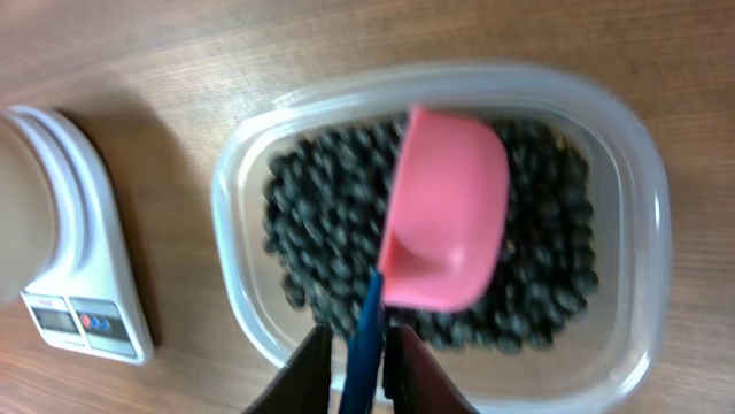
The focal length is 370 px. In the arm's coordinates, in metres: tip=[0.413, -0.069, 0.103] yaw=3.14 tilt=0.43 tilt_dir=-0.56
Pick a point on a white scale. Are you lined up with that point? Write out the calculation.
White scale: pixel (80, 298)
Going straight down, the gripper lands at: (399, 292)
Offset right in the picture ≈ -0.299 m
Offset up in the picture ≈ -0.086 m
Picture right, in the arm's axes = (cos(yaw), sin(yaw)) = (cos(3.14), sin(3.14)) = (-1.000, 0.002)
Picture up, in the arm's axes = (-sin(yaw), cos(yaw)) = (-0.002, -1.000)
Move = offset right * picture right + offset up * picture up = -0.299 * (-1.000, 0.002) + (-0.086) * (-0.002, -1.000) = (0.299, 0.085) m
Target = tip + move = (0.413, -0.069) + (0.299, 0.085) = (0.712, 0.016) m
Length of the move = sqrt(0.299^2 + 0.085^2) = 0.311 m
Lined up (within 0.02 m)? 0.311 >= 0.02, so no
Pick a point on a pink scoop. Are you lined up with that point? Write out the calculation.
Pink scoop: pixel (445, 222)
Going straight down, the gripper lands at: (399, 292)
Offset right in the picture ≈ 0.013 m
Offset up in the picture ≈ 0.025 m
Picture right, in the arm's axes = (cos(yaw), sin(yaw)) = (cos(3.14), sin(3.14)) = (-1.000, 0.002)
Picture up, in the arm's axes = (-sin(yaw), cos(yaw)) = (-0.002, -1.000)
Move = offset right * picture right + offset up * picture up = 0.013 * (-1.000, 0.002) + 0.025 * (-0.002, -1.000) = (-0.013, -0.025) m
Target = tip + move = (0.413, -0.069) + (-0.013, -0.025) = (0.400, -0.094) m
Length of the move = sqrt((-0.013)^2 + (-0.025)^2) = 0.028 m
Lined up (within 0.02 m)? 0.028 >= 0.02, so no
